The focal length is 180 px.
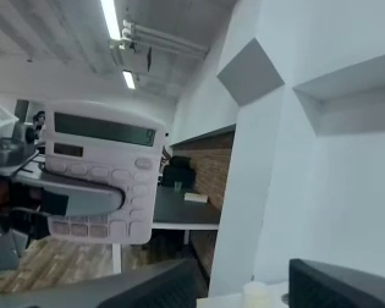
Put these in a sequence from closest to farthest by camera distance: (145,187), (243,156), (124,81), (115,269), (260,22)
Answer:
(145,187) → (260,22) → (243,156) → (115,269) → (124,81)

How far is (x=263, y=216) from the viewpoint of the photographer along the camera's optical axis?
0.587 meters

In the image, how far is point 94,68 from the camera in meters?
4.586

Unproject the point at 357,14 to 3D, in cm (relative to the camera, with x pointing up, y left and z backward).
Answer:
(43.5, -44.4, -32.4)

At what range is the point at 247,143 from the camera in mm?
829

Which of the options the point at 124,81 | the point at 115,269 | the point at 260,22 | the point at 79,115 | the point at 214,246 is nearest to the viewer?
the point at 79,115

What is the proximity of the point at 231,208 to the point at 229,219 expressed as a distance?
0.200 ft

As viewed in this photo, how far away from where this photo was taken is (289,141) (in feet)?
1.962

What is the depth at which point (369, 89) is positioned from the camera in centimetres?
40.2

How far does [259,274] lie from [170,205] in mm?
1110

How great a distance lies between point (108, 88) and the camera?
496.2 cm

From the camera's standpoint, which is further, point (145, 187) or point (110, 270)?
point (110, 270)

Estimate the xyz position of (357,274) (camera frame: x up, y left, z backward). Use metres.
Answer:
(-0.049, -0.063, -0.044)

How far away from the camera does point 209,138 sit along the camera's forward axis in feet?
7.313

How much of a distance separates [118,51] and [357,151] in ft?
13.057

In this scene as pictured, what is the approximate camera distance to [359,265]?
0.332 m

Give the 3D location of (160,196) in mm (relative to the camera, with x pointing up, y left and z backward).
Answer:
(-424, 331, -1871)

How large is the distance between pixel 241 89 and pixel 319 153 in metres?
0.492

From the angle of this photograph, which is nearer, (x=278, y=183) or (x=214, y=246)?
(x=278, y=183)

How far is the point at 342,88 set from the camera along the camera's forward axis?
0.471m

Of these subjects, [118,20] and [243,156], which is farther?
[118,20]

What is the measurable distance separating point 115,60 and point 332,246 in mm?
4469

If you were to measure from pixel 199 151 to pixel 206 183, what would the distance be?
26.70 inches
